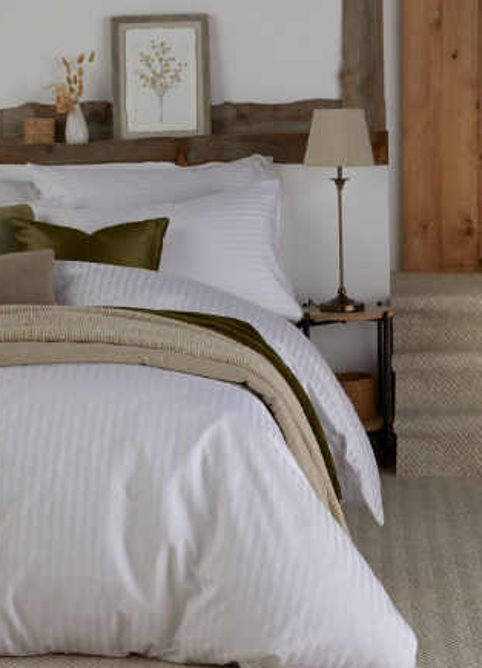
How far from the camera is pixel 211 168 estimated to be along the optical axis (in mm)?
4116

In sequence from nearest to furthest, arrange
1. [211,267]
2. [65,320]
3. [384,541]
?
[65,320] < [384,541] < [211,267]

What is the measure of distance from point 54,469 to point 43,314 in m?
0.53

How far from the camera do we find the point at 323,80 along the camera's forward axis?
14.2ft

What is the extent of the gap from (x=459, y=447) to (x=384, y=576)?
1055mm

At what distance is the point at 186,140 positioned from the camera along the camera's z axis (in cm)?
430

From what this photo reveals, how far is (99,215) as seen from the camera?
3.77 metres

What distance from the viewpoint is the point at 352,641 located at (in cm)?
216

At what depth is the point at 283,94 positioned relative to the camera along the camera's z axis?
14.2ft

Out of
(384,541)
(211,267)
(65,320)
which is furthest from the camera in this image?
(211,267)

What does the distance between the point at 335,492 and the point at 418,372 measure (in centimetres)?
128

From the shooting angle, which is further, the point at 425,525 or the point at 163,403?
the point at 425,525

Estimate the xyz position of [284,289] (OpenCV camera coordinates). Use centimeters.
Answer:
(16, -16, 384)

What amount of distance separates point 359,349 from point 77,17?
1.75 m

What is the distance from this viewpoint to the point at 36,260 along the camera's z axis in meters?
3.12

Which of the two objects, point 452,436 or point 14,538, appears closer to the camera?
point 14,538

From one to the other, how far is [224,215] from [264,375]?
4.71 feet

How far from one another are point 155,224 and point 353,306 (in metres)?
0.87

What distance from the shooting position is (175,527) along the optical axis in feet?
7.14

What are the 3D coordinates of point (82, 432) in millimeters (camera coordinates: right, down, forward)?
(-330, 204, 2254)

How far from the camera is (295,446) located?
2.44 m

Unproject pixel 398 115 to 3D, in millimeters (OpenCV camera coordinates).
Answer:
(740, -1025, 5090)

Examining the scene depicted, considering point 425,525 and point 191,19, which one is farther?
point 191,19
